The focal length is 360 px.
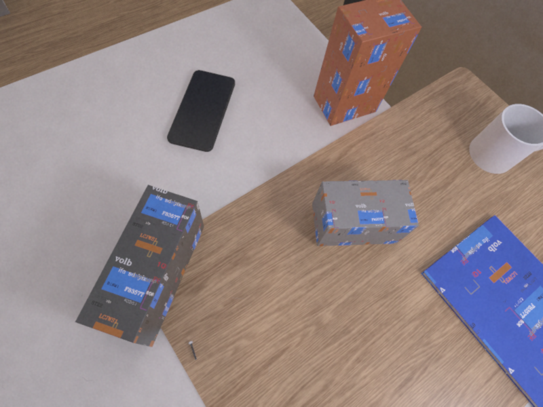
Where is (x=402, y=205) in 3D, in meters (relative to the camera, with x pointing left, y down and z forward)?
(-0.172, 0.002, 0.479)

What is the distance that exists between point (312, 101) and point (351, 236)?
266mm

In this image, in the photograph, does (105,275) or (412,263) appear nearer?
(105,275)

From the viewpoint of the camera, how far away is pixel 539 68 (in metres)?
0.712

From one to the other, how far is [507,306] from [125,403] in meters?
0.509

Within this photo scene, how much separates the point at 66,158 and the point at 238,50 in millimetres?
348

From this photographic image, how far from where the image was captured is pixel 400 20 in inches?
18.75

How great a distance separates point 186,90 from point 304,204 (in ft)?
0.908

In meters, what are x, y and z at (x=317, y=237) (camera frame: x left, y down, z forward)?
(-0.065, 0.049, 0.520)

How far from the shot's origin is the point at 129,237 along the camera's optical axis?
414 mm

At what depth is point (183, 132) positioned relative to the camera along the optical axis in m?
0.576

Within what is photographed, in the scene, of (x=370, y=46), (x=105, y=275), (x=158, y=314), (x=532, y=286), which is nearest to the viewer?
(x=105, y=275)

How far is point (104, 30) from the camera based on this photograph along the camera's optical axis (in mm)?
1782

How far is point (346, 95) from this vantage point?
1.799 ft

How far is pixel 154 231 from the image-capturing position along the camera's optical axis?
420 millimetres

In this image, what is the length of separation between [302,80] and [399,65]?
0.581 ft

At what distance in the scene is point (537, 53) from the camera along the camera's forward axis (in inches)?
27.66

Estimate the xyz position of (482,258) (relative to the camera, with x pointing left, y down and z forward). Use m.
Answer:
(-0.304, 0.080, 0.526)

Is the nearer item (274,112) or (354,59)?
(354,59)

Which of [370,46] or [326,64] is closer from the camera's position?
[370,46]

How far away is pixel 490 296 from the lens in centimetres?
50.4

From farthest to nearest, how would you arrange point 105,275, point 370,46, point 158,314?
point 370,46, point 158,314, point 105,275
